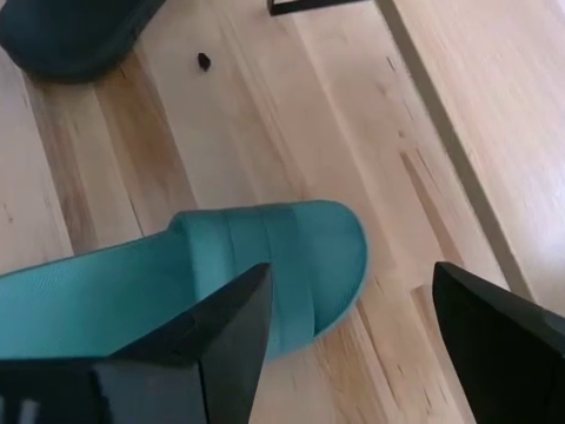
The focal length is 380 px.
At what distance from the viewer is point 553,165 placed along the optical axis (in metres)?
0.361

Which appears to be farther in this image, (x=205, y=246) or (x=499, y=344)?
(x=205, y=246)

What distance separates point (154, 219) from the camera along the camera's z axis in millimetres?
291

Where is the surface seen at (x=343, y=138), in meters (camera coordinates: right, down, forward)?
(0.054, -0.065, 0.331)

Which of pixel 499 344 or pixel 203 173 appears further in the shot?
pixel 203 173

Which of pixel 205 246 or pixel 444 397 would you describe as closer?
pixel 205 246

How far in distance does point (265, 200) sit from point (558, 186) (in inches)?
11.65

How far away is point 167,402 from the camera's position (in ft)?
0.160

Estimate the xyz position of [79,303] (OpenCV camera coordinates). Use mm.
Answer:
(-125, 57, 248)

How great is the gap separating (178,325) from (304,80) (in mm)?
305

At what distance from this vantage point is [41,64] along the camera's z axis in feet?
0.946

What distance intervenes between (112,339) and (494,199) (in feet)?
1.093

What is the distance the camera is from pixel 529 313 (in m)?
0.067

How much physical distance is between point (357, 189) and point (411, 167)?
58mm

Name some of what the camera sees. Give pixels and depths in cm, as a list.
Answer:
- black slide [67,34]: 29.2 cm

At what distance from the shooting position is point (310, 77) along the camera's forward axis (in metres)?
0.341

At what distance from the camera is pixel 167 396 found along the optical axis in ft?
0.160

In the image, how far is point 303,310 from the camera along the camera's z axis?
9.61 inches
